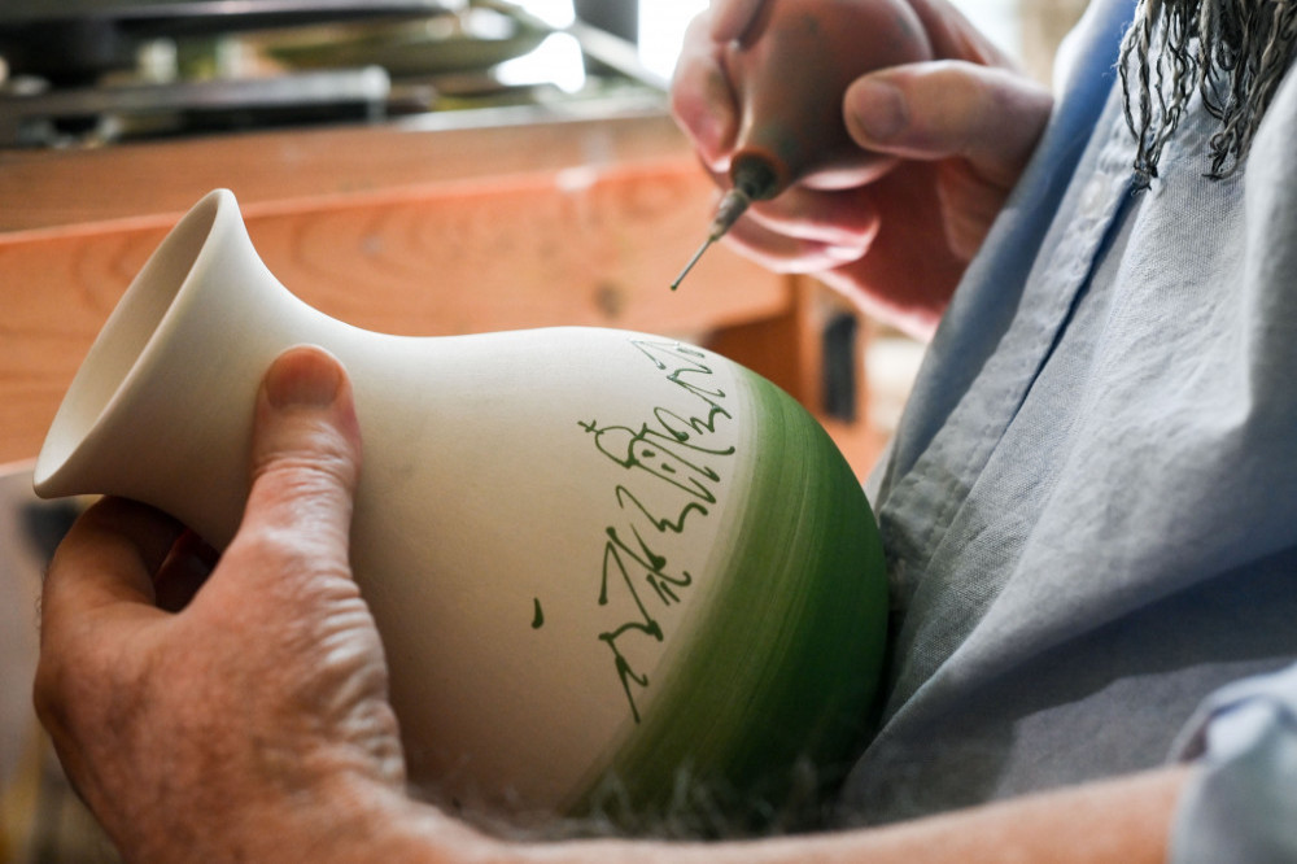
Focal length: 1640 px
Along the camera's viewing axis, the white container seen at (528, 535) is 37.6 cm out.
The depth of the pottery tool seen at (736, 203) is 51.4 cm.
